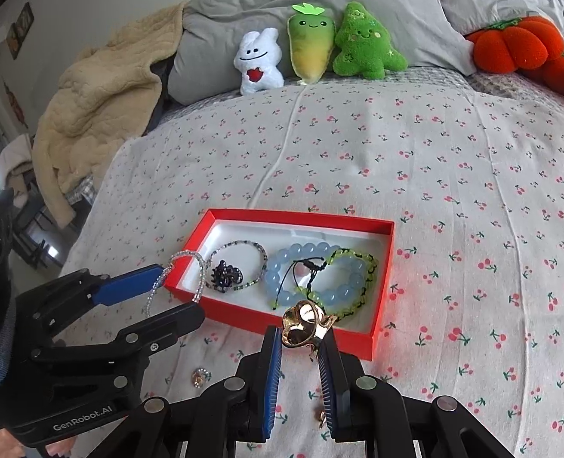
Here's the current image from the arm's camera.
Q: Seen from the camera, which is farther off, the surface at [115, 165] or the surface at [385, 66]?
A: The surface at [115, 165] is further.
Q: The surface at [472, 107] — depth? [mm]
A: 305 mm.
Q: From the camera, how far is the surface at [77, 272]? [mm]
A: I'd estimate 161 mm.
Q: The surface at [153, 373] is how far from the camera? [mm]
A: 213 mm from the camera.
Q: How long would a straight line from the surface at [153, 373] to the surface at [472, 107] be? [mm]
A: About 550 mm apart.
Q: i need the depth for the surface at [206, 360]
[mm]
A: Depth: 210 mm.
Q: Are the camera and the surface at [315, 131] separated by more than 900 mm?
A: No.
